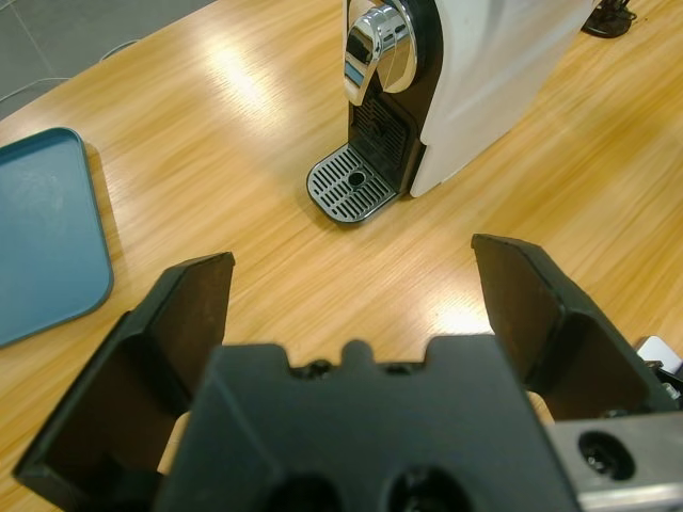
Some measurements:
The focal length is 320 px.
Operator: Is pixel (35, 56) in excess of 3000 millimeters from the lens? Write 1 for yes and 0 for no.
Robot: 0
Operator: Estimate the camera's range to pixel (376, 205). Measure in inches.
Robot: 13.4 inches
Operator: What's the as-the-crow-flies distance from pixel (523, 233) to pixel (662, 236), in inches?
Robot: 6.7 inches
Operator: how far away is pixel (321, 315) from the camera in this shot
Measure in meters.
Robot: 0.329 meters
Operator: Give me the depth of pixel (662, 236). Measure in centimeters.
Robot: 36.6 centimeters
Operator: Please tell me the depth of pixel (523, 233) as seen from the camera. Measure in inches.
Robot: 14.2 inches
